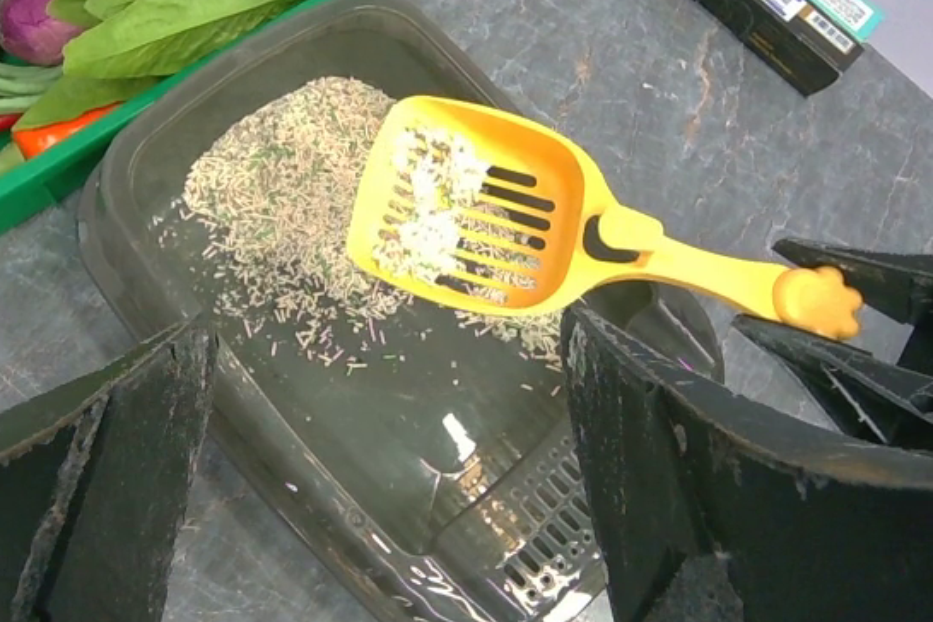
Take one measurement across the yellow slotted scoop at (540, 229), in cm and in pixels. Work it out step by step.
Physical size ≈ 23.9 cm
Endpoints: (365, 171), (855, 334)
Size in pixels = √((855 - 365)² + (334 - 171)²) = 516 px
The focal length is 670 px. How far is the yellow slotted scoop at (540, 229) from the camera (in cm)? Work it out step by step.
Distance from the camera = focal length × physical size / size in pixels = 670 × 23.9 / 516 = 31.0 cm
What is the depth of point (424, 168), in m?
0.332
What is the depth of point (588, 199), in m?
0.315
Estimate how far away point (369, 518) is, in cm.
31.4
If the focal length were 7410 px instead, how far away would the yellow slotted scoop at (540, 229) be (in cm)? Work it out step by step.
Distance from the camera = focal length × physical size / size in pixels = 7410 × 23.9 / 516 = 343.2 cm
